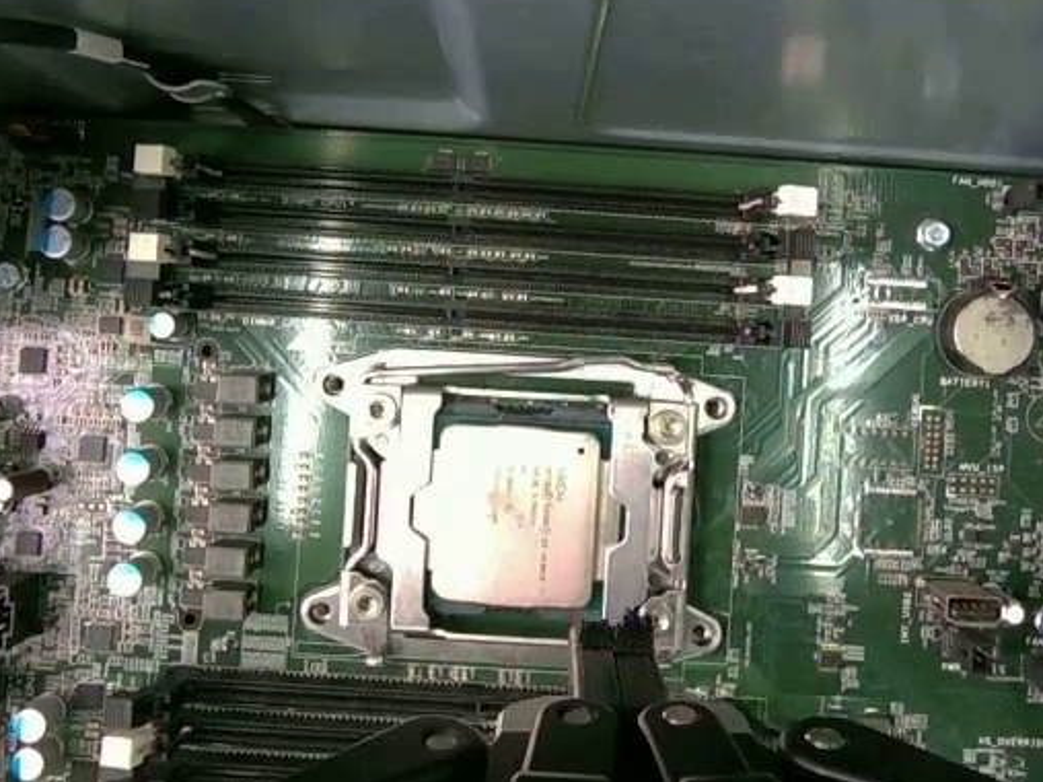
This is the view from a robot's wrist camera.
Quick check: width of the round coin battery (m)?
Answer: 0.023
distance from the thin silver metal cpu cover at pixel (673, 470) to the small flat square cpu at pixel (515, 513) (m)?
Answer: 0.039
What is the direct line distance between the round coin battery at pixel (984, 332) and the green motherboard at pixel (860, 488) (m)?
Answer: 0.048
